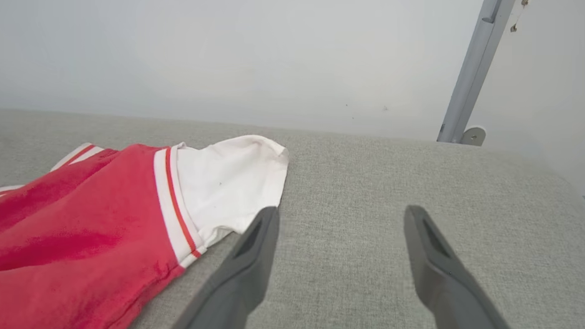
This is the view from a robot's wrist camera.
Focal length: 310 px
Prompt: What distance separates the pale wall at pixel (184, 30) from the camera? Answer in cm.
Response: 46 cm

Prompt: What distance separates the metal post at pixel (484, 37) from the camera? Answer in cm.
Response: 46 cm

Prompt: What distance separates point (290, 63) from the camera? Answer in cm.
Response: 47 cm

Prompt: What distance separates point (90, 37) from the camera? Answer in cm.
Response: 49 cm

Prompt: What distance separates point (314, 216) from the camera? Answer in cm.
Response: 26 cm

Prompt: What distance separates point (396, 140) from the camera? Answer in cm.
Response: 36 cm

